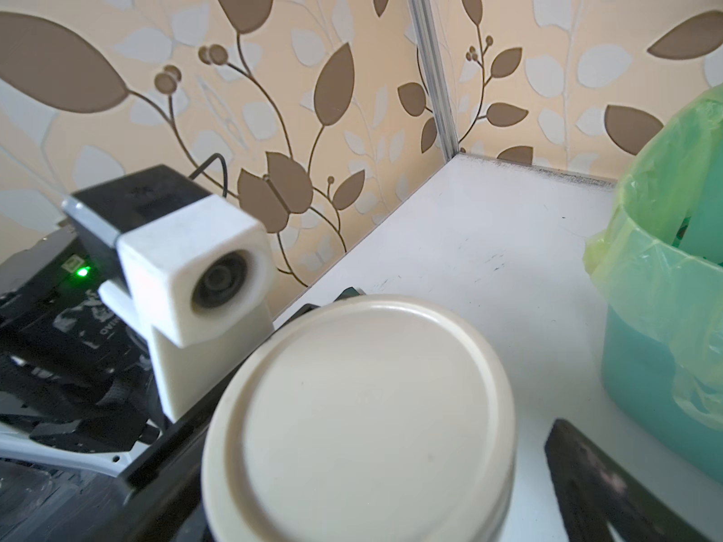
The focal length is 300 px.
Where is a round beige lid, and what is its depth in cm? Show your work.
Location: (362, 432)
Edge pixels: (213, 418), (514, 418)
Apparent span = 514 - 213 = 301 px
Real span ≈ 7.8 cm
Depth = focal length · real span / apparent span = 300 · 7.8 / 301 = 7.8 cm
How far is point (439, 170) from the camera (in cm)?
81.5
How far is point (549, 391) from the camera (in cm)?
38.4
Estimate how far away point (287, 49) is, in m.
0.549
